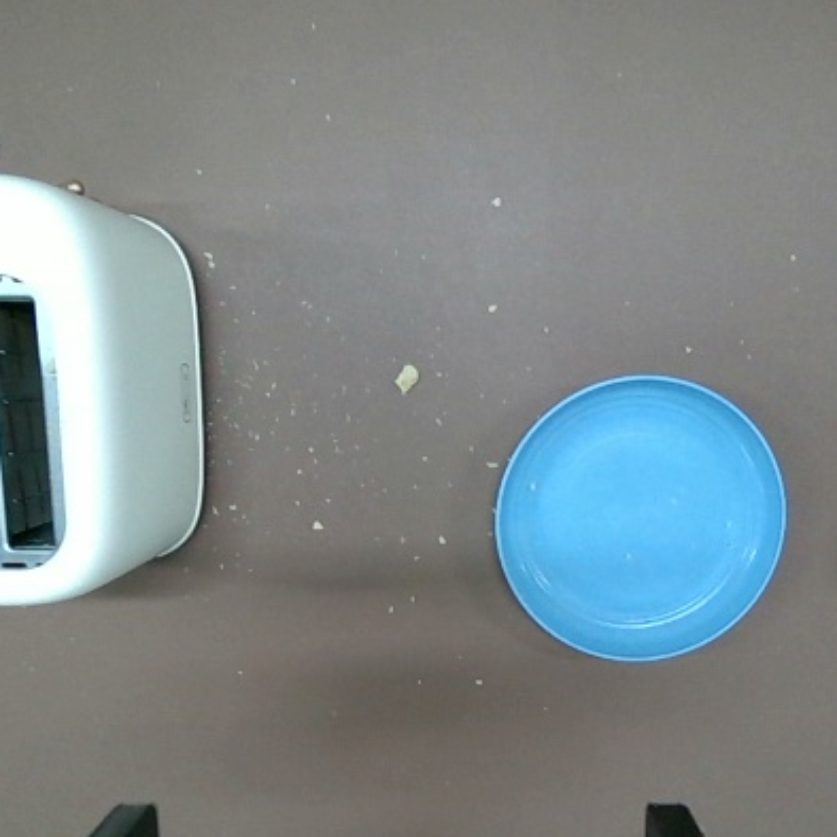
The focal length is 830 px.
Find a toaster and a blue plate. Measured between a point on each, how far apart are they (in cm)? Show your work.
Toaster: at (64, 294), depth ~ 40.6 cm
Blue plate: at (642, 500), depth ~ 57.7 cm
Offset across the image ~ 34.0 cm
Depth offset = 57.7 - 40.6 = 17.1 cm
Straight-line distance = sqrt(offset across the image**2 + depth offset**2) = sqrt(34.0**2 + 17.1**2) = 38.1 cm
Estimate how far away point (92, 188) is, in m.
0.550
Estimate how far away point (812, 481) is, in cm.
58.1
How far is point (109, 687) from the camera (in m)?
0.608
